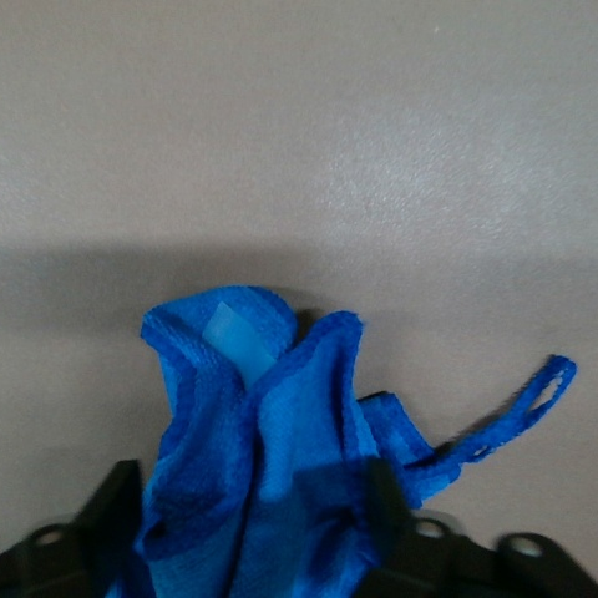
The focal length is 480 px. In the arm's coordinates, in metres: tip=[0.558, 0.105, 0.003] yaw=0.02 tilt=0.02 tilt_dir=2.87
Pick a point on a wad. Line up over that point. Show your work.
Wad: at (257, 412)
Spot straight below the gripper: (252, 476)
Offset right in the image ≈ 0.004 m
Offset up in the image ≈ 0.033 m
Image right, in the arm's axes = (cos(yaw), sin(yaw)) = (cos(0.02), sin(0.02)) = (1.000, 0.020)
Image up, in the arm's axes = (-sin(yaw), cos(yaw)) = (-0.020, 1.000)
Move = offset right · image right + offset up · image up = 0.004 · (1.000, 0.020) + 0.033 · (-0.020, 1.000) = (0.003, 0.033) m
Goal = tip + move = (0.558, 0.105) + (0.003, 0.033) = (0.561, 0.138) m
Distance to move = √(0.003² + 0.033²) = 0.033 m
Already lined up (within 0.02 m)? 0.033 ≥ 0.02, so no
